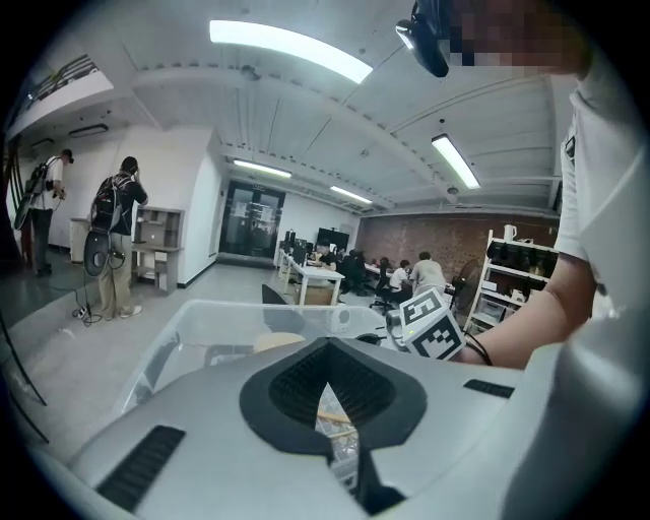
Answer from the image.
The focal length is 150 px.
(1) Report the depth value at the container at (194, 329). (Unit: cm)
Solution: It's roughly 32.1 cm from the lens.
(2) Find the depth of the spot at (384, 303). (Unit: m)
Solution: 3.193 m.
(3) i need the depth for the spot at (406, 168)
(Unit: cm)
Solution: Around 244.6 cm.
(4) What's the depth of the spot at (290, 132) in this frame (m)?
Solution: I'd estimate 2.109 m.
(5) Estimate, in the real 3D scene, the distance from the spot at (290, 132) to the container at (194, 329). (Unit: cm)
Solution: My estimate is 293.4 cm.
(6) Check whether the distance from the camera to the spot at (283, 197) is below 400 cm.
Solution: No
